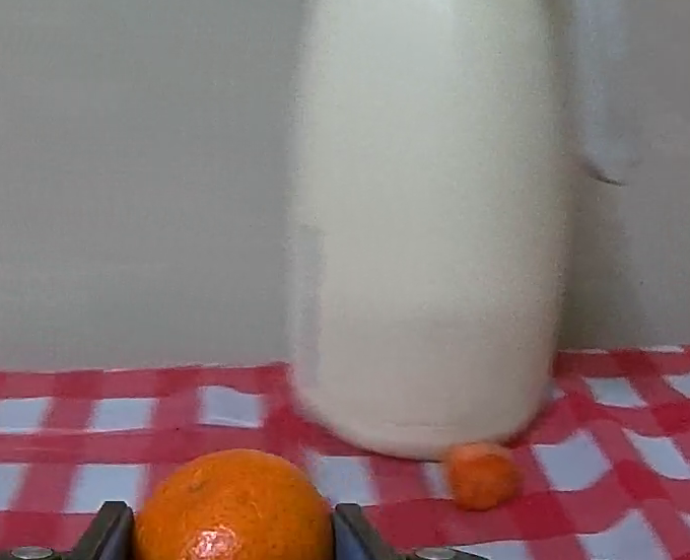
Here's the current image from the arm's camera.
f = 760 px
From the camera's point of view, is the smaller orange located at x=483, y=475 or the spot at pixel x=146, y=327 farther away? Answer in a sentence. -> The spot at pixel x=146, y=327 is further.
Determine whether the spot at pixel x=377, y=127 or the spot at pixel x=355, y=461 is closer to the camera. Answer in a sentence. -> That's the spot at pixel x=377, y=127.
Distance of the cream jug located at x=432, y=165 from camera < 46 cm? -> Yes.
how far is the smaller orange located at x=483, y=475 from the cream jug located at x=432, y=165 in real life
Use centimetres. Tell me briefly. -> Somewhere around 12.5 cm.
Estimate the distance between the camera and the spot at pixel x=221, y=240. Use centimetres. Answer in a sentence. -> It's roughly 43.8 cm from the lens.
